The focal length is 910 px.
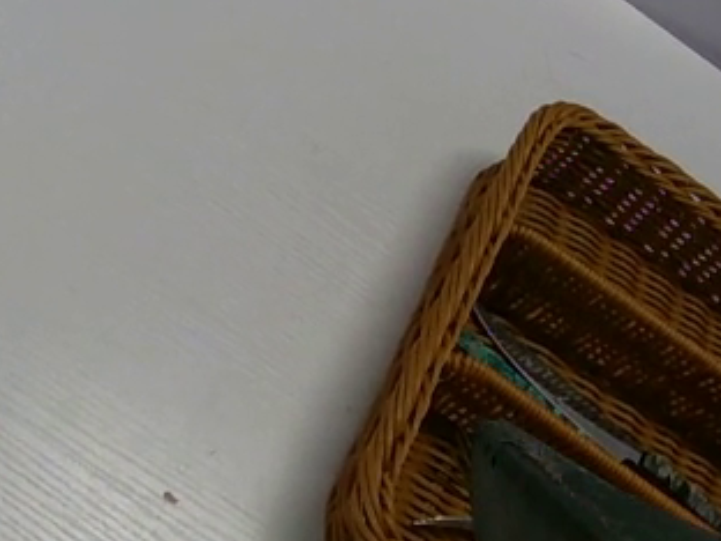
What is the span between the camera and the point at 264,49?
0.520 metres

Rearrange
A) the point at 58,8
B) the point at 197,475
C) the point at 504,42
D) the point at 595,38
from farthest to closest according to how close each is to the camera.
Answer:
1. the point at 595,38
2. the point at 504,42
3. the point at 58,8
4. the point at 197,475

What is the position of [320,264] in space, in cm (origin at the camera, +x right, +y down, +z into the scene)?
(-2.2, -0.3, 47.1)

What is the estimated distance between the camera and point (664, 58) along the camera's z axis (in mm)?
673

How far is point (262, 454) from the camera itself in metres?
0.411

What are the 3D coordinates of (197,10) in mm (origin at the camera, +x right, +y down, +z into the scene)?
(-92, -146, 513)

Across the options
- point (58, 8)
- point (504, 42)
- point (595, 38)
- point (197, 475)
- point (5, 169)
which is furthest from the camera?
point (595, 38)

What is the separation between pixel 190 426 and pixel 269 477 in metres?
0.043

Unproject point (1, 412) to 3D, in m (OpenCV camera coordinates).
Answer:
(-0.153, 0.060, 0.368)

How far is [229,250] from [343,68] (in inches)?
5.85

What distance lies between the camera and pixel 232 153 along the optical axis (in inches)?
18.88

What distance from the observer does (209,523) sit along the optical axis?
1.265ft

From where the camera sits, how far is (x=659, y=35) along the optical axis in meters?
0.683

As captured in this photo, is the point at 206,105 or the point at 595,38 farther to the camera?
the point at 595,38

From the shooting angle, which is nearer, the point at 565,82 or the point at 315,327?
the point at 315,327

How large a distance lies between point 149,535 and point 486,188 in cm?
24.4

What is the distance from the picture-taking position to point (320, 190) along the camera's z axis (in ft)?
1.617

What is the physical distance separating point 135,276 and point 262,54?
0.164m

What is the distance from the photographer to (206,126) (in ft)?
1.575

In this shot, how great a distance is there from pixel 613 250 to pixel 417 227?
125 mm

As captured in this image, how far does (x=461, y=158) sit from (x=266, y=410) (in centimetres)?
20.7

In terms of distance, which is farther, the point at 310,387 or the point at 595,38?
the point at 595,38

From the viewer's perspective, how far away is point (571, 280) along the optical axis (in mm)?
468
